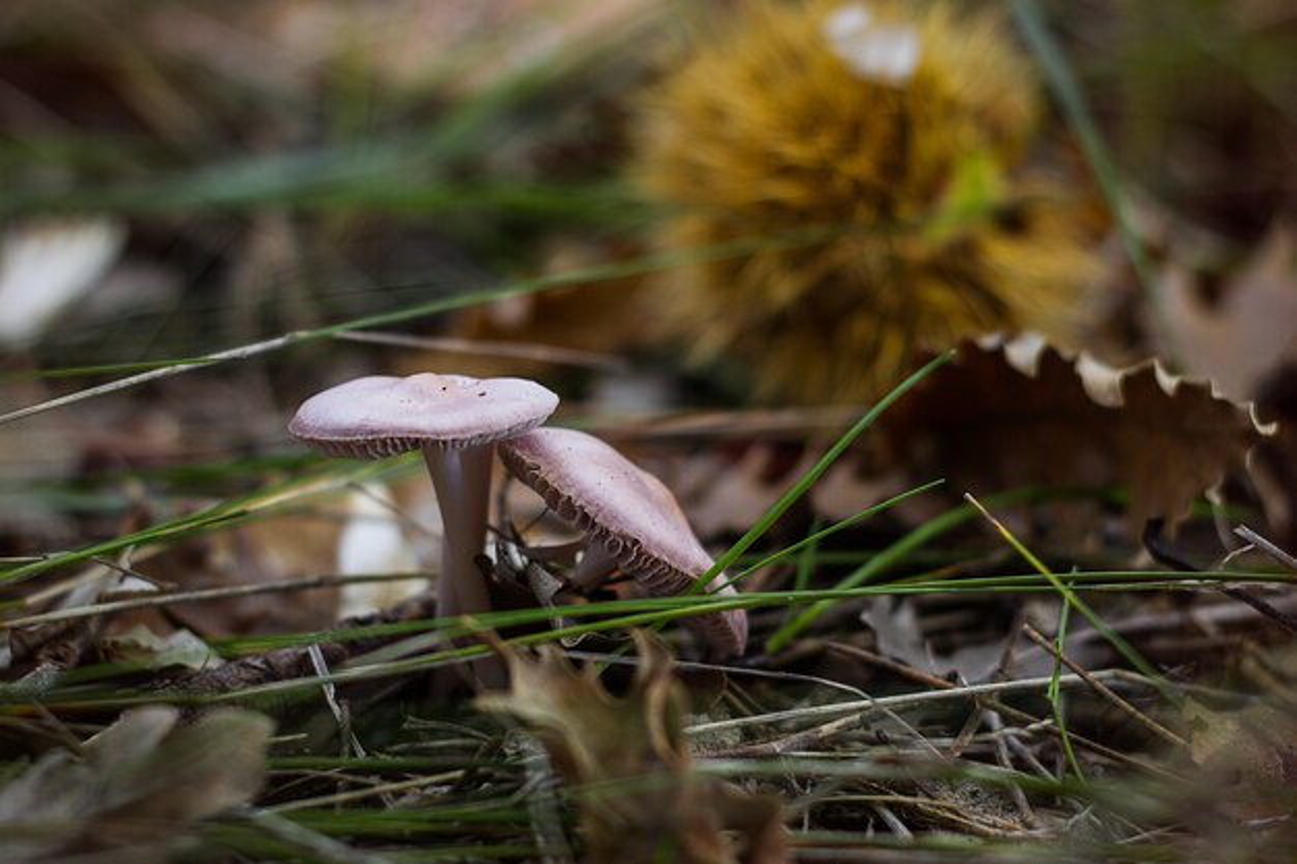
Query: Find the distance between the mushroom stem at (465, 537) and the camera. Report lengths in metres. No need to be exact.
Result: 0.25 meters
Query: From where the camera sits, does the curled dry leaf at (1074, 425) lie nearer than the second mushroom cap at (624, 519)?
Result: no
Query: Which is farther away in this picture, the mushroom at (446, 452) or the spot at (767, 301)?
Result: the spot at (767, 301)
